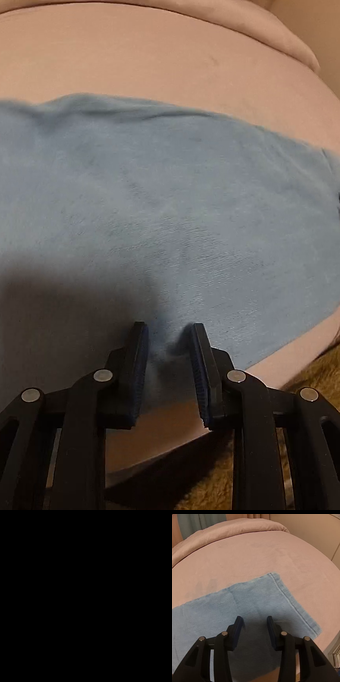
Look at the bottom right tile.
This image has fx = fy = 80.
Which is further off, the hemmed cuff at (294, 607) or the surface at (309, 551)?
the surface at (309, 551)

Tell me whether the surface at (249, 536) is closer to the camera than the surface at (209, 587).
no

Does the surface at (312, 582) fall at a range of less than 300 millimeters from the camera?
yes

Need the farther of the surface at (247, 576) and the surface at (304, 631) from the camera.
the surface at (247, 576)

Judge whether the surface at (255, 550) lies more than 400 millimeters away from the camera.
no

